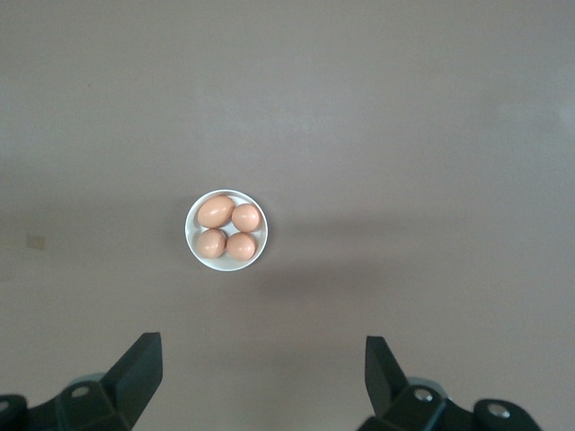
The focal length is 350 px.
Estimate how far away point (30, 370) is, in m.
0.585
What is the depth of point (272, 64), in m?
0.515
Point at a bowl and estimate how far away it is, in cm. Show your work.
Location: (225, 262)
Opposite edges: (185, 230), (267, 230)
Size in pixels = 267 − 185 = 82 px
Real size ≈ 12.1 cm
Depth = focal length × real size ÷ size in pixels = 350 × 12.1 ÷ 82 = 51.6 cm
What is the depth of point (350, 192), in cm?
54.3
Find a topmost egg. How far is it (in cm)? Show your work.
Location: (214, 213)
Opposite edges: (202, 225), (229, 198)
Size in pixels = √((229 − 202)² + (225 − 198)²) = 38 px
Real size ≈ 5.7 cm
Depth = focal length × real size ÷ size in pixels = 350 × 5.7 ÷ 38 = 52.5 cm
